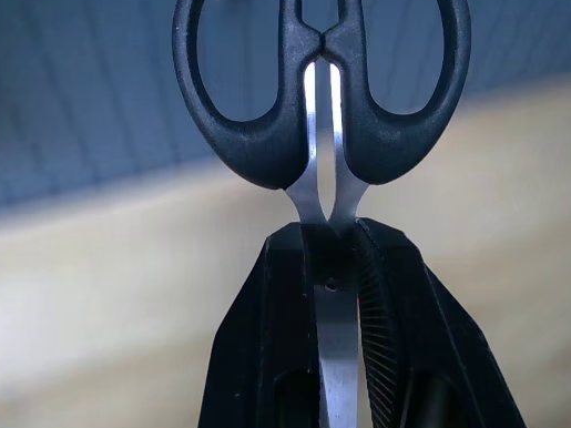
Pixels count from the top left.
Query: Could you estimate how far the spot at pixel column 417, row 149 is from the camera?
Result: roughly 8.9 cm
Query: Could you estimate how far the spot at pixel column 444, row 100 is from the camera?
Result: roughly 8.8 cm
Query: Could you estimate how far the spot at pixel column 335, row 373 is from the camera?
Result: roughly 9.7 cm
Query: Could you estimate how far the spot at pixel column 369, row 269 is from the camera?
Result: roughly 8.4 cm
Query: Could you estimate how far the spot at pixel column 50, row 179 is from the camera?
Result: roughly 26.8 cm
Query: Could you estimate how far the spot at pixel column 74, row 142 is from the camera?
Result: roughly 25.6 cm
